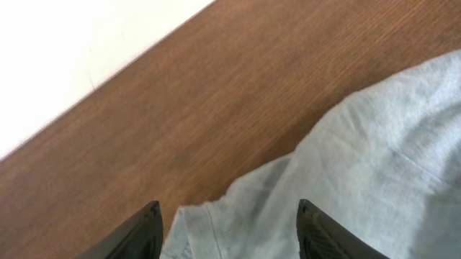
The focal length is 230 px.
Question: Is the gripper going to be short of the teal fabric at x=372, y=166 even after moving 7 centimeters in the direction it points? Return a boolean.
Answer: False

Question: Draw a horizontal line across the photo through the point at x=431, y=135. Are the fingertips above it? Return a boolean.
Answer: False

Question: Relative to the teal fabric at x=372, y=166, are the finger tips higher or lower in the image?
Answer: Lower

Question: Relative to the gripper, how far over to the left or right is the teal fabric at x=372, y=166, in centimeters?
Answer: 8.3 centimeters to the right

